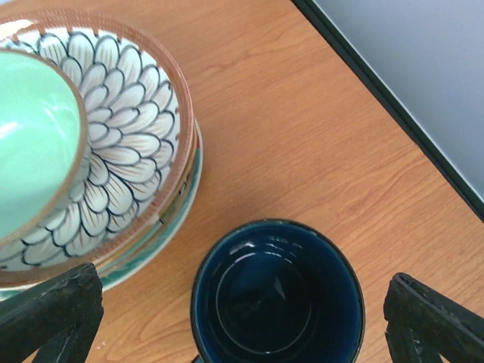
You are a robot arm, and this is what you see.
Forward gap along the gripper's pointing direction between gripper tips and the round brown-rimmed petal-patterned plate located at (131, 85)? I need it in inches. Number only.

6.8

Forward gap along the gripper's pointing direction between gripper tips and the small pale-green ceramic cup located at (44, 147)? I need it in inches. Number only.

4.7

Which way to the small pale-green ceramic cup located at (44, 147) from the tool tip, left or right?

left

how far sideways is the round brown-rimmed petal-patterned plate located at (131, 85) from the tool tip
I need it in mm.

91 to the left

